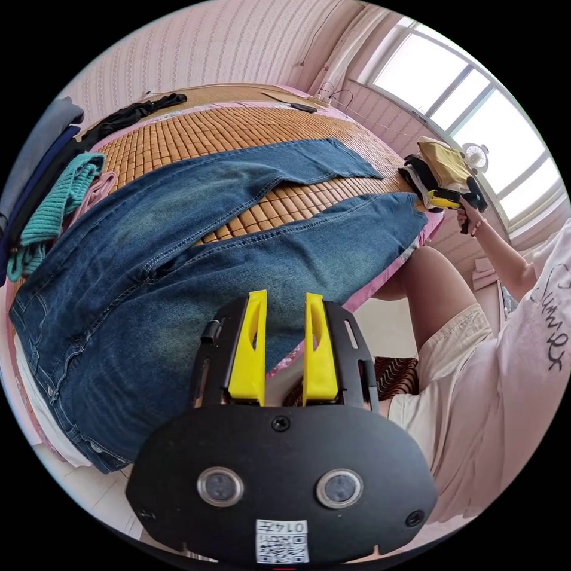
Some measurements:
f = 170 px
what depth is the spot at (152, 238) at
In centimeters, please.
roughly 20.9 cm

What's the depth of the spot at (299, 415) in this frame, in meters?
roughly 0.047 m

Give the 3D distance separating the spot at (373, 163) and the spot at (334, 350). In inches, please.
roughly 32.9 in

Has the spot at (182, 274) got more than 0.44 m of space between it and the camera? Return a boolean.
false

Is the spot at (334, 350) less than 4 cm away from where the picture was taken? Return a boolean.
false

